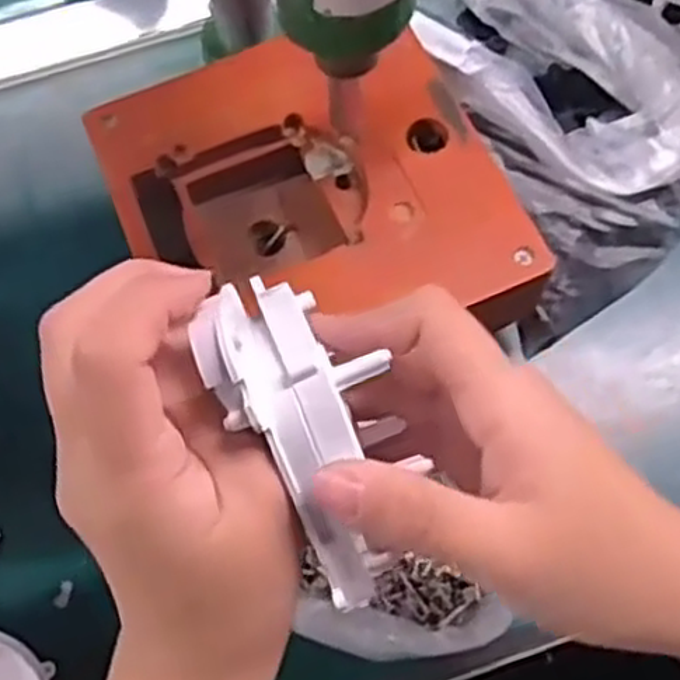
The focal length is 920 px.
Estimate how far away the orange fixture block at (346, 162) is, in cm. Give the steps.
Edge pixels: (104, 179), (507, 179)
Physical size ≈ 17.2 cm
Size in pixels = 507 - 104 = 403 px
Depth = focal length × physical size / size in pixels = 920 × 17.2 / 403 = 39.3 cm
